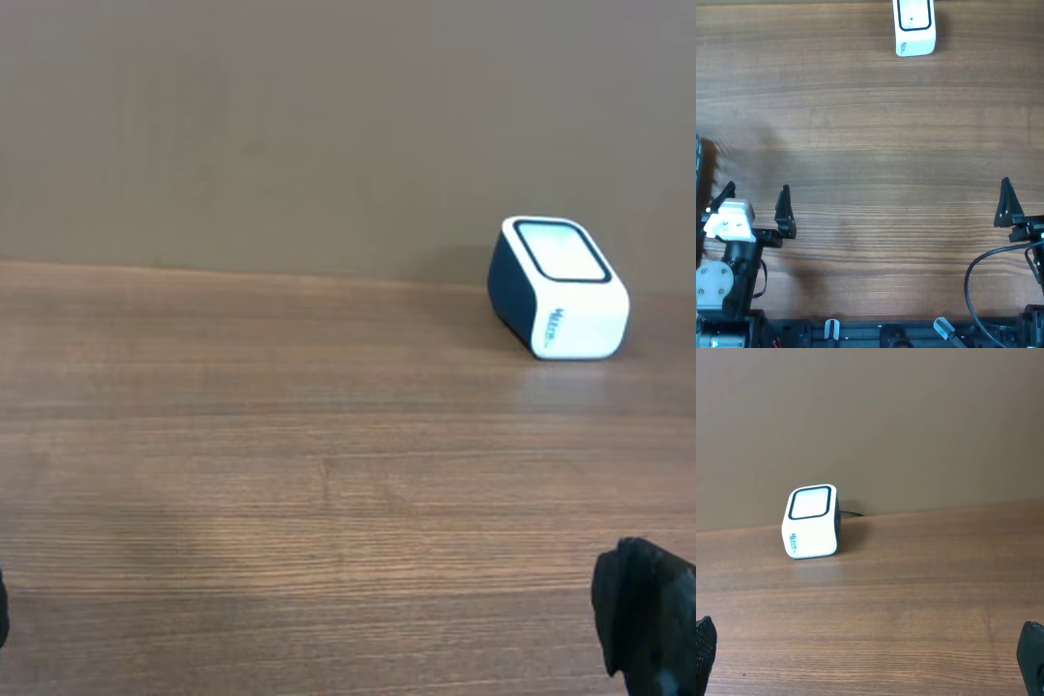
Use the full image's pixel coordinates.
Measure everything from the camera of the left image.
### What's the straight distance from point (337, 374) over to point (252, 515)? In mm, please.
I'd say 165 mm.

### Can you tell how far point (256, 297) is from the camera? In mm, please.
Point (256, 297) sits about 587 mm away.

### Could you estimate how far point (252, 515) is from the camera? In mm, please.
Estimated at 348 mm.

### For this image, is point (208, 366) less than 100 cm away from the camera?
Yep.

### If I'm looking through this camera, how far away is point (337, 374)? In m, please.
Its depth is about 0.489 m.

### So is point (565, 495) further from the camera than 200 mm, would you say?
Yep.

